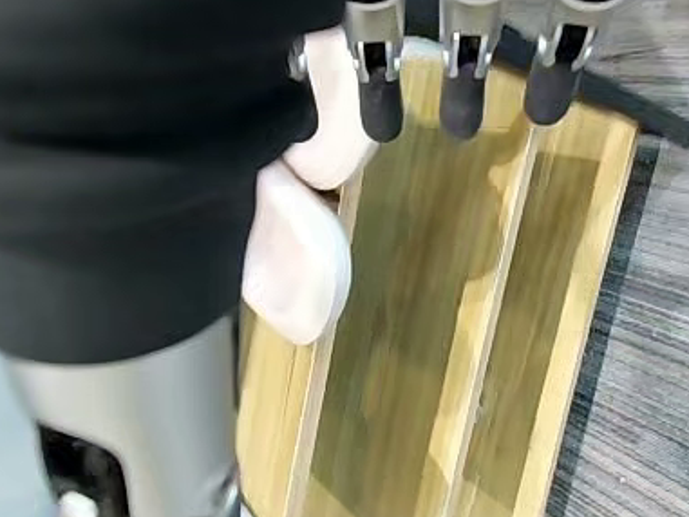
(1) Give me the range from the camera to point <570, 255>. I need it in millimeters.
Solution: 639
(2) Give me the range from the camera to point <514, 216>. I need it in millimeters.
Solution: 494
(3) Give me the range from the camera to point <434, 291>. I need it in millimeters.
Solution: 551
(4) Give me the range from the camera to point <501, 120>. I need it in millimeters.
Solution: 496
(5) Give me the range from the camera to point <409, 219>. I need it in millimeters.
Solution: 578
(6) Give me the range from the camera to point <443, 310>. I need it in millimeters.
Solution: 540
